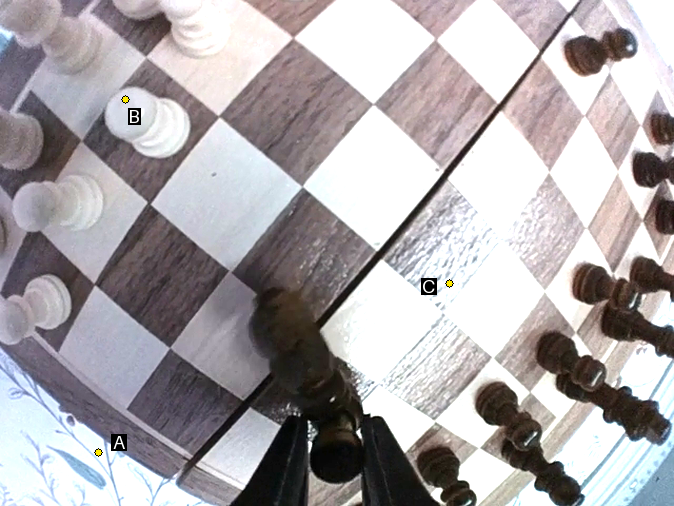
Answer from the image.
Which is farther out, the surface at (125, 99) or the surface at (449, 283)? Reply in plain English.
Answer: The surface at (449, 283) is farther.
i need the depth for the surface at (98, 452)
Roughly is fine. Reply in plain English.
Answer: About 12cm from the camera.
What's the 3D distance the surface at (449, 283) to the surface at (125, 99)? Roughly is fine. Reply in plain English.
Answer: I'd say 10cm.
